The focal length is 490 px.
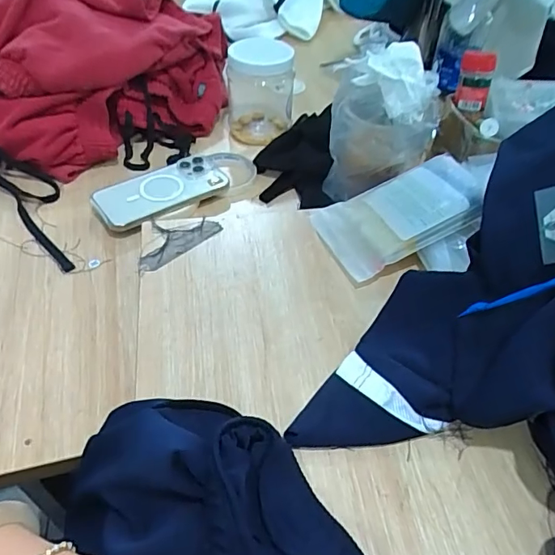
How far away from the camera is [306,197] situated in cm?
64.4

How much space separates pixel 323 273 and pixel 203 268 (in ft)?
0.398

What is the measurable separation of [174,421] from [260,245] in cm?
21.8

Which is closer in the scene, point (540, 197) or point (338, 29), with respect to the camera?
point (540, 197)

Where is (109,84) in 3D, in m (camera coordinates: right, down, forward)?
(-0.222, -0.255, 0.649)

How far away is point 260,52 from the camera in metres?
0.672

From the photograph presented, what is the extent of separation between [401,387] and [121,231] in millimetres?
371

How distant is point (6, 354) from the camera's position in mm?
467

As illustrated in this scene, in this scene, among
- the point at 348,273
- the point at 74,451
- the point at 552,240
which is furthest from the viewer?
the point at 348,273

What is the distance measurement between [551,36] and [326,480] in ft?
2.356

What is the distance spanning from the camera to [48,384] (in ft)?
1.468

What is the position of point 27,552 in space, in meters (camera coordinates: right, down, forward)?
(-0.120, 0.133, 0.237)

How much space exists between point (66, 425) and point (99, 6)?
55.7 centimetres

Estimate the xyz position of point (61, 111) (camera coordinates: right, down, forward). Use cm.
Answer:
(-28.4, -21.8, 64.4)

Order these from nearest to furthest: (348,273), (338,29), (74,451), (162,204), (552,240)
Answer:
(552,240) < (74,451) < (348,273) < (162,204) < (338,29)

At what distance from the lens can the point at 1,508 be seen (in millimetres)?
249

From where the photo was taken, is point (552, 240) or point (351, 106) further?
point (351, 106)

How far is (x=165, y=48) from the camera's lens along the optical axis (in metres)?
0.689

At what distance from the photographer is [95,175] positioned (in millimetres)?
666

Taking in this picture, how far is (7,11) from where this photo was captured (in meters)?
0.650

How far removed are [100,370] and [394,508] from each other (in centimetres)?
28.4

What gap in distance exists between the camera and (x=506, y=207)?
1.275 ft

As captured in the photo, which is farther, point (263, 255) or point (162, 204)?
point (162, 204)
